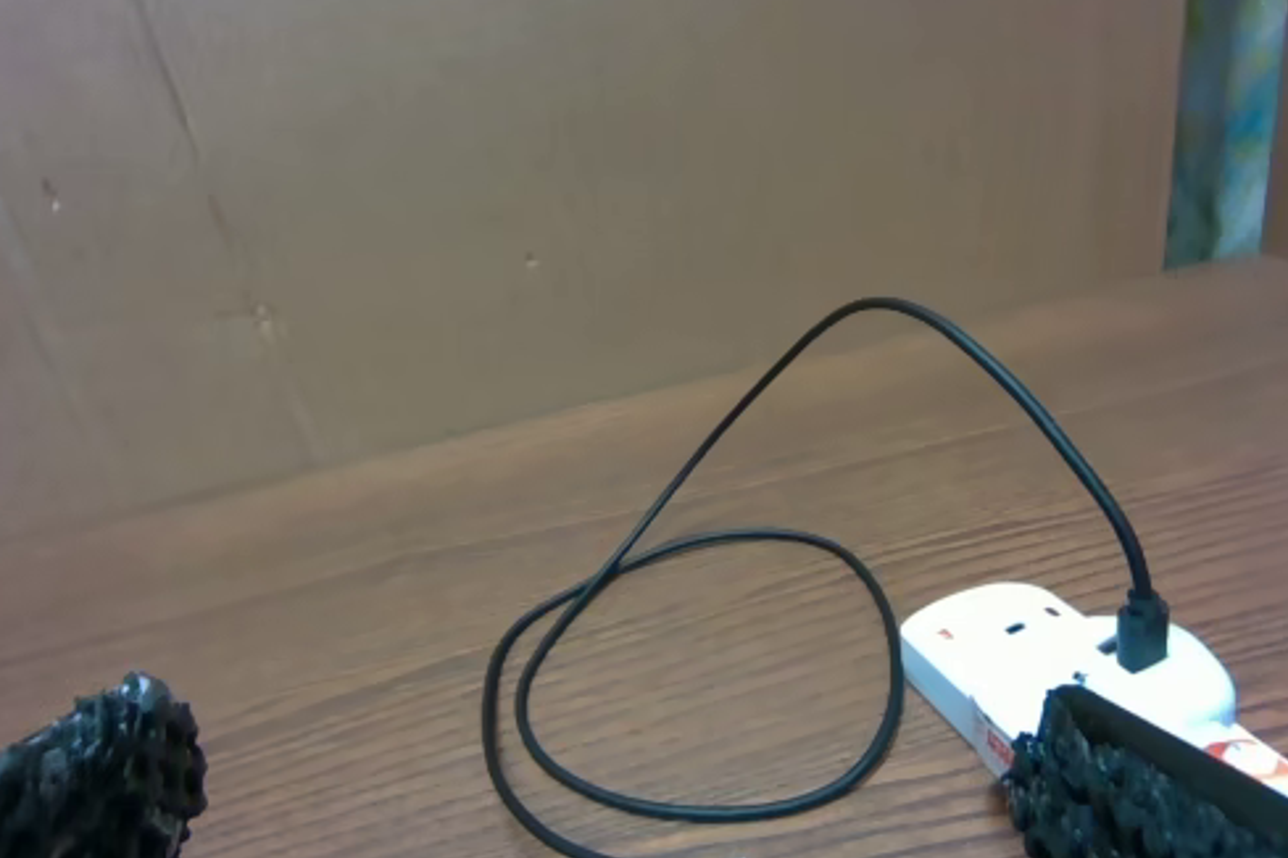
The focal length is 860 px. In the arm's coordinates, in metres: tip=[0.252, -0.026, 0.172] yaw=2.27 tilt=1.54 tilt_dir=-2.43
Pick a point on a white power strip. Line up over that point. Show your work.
White power strip: pixel (1002, 643)
Where the gripper would land: below the image
Error right in the image ≈ 0.108 m
Error up in the image ≈ 0.173 m
Image right, in the arm's axes = (cos(yaw), sin(yaw)) = (cos(2.27), sin(2.27)) = (-0.644, 0.765)
Image up, in the arm's axes = (-sin(yaw), cos(yaw)) = (-0.765, -0.644)
Move = error right × image right + error up × image up = 0.108 × (-0.644, 0.765) + 0.173 × (-0.765, -0.644) = (-0.202, -0.029) m
Target = tip + move = (0.252, -0.026) + (-0.202, -0.029) = (0.050, -0.055) m
Length of the move = √((-0.202)² + (-0.029)²) = 0.204 m
Already lined up (within 0.02 m)? 0.204 ≥ 0.02, so no
